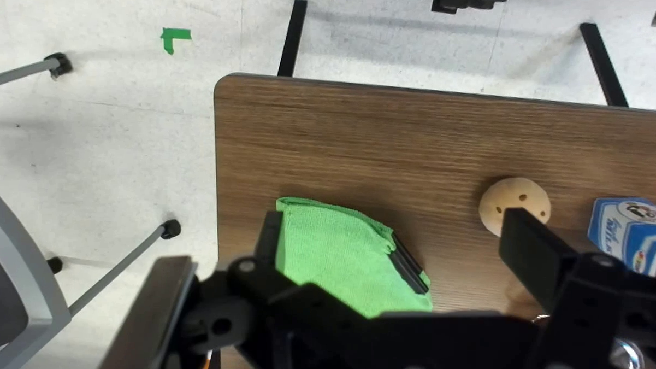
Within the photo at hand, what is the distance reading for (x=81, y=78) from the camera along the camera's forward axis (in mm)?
1047

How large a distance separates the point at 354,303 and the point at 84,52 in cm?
100.7

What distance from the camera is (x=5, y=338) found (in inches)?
29.46

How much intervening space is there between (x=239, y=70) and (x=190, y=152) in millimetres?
277

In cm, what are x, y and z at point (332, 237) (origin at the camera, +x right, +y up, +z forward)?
(0.4, -4.8, 36.6)

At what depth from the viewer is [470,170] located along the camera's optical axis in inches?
13.50

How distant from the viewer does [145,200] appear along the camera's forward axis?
118.7 centimetres

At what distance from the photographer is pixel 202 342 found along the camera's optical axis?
0.112m

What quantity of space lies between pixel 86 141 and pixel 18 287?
1.617 feet

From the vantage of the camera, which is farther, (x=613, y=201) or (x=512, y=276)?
(x=512, y=276)

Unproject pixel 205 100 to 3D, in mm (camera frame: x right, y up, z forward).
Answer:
(-321, 219, 1047)

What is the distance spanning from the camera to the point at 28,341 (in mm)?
733

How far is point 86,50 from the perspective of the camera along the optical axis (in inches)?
39.96

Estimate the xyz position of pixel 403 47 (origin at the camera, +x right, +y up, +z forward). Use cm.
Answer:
(17.9, 32.4, 94.8)

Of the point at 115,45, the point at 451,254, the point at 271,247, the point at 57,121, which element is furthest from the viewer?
the point at 57,121

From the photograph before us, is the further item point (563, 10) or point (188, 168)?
point (188, 168)

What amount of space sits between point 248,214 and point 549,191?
26.7 cm

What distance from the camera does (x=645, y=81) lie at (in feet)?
3.061

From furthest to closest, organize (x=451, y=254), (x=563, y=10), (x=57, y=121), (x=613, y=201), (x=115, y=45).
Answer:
1. (x=57, y=121)
2. (x=115, y=45)
3. (x=563, y=10)
4. (x=451, y=254)
5. (x=613, y=201)

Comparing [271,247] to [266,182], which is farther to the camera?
[266,182]

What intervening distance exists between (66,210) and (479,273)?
1.258 metres

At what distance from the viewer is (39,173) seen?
1.172 meters

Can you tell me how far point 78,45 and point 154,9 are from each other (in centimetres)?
23.1
